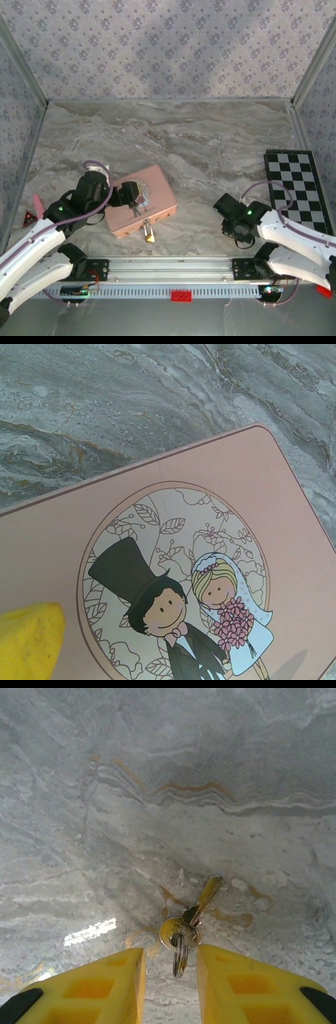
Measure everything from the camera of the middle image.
**Determine the displacement, expressed in the gripper frame, that brings the fingertips to the pink box at (52, 547).**
left 7.0 centimeters / up 0.1 centimeters / forward 4.0 centimeters

